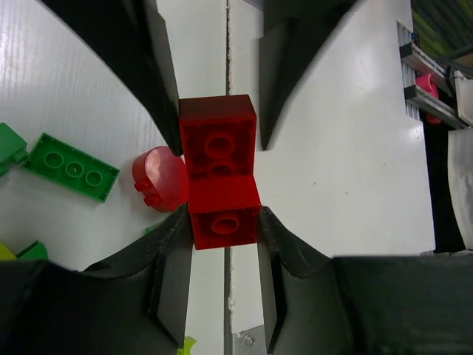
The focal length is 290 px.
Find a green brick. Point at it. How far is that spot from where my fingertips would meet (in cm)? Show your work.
Where the fingertips would meet: at (226, 213), depth ≈ 14.9 cm
Green brick: at (55, 160), depth ≈ 22.5 cm
Ahead = object depth − fingertip depth = 22.5 − 14.9 = 7.6 cm
Right of the fingertips ≈ -13.8 cm
Down from the fingertips ≈ -3.2 cm
Straight-line distance = √(ahead² + right² + down²) = √(7.6² + (-13.8)² + (-3.2)²) = 16.1 cm
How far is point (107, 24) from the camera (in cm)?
7.6
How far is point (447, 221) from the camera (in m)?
0.78
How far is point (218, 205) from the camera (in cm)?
12.8
